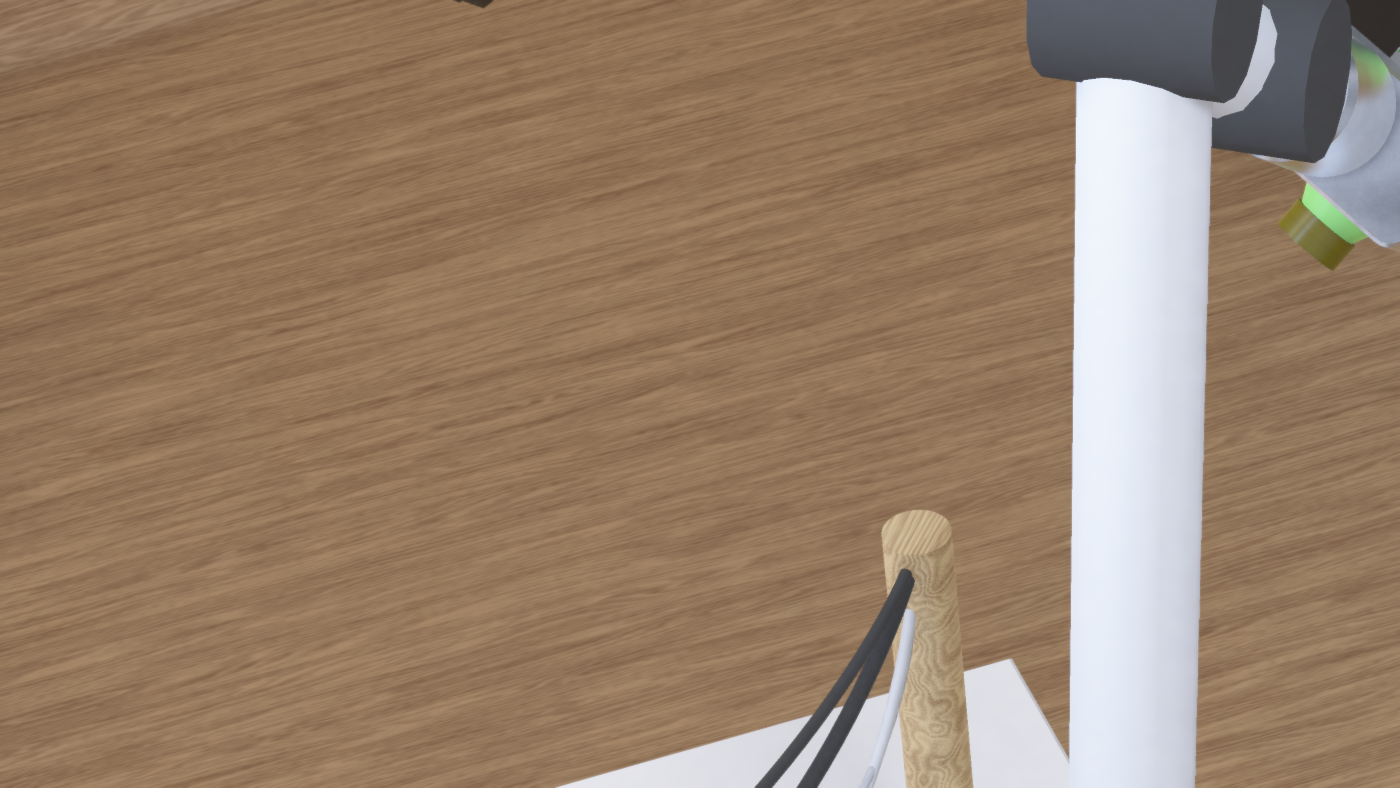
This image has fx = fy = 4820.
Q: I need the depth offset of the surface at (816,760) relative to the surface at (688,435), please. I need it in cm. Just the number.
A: -182
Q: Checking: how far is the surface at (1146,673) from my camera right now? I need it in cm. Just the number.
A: 167
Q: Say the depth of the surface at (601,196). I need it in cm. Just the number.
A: 401
